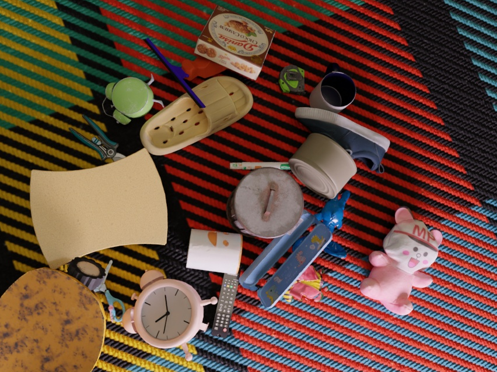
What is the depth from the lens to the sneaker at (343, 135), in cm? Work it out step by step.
Opposite edges: (295, 111), (383, 167)
Physical size parallel to the image plane ≈ 23.0 cm
Size in pixels = √((383 - 295)² + (167 - 111)²) = 104 px
Focal length ≈ 540 px
Depth = focal length · physical size / size in pixels = 540 · 23.0 / 104 = 119.4 cm
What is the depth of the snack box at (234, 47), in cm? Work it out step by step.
Opposite edges: (203, 28), (266, 57)
Physical size parallel to the image plane ≈ 14.9 cm
Size in pixels = √((266 - 203)² + (57 - 28)²) = 69 px
Depth = focal length · physical size / size in pixels = 540 · 14.9 / 69 = 116.6 cm
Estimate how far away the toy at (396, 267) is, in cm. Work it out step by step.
Opposite edges: (435, 229), (387, 309)
Physical size parallel to the image plane ≈ 20.2 cm
Size in pixels = √((435 - 387)² + (309 - 229)²) = 93 px
Depth = focal length · physical size / size in pixels = 540 · 20.2 / 93 = 117.3 cm
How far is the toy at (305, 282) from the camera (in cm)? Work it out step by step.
Opposite edges: (283, 295), (322, 295)
Physical size parallel to the image plane ≈ 8.3 cm
Size in pixels = 322 - 283 = 39 px
Depth = focal length · physical size / size in pixels = 540 · 8.3 / 39 = 114.9 cm
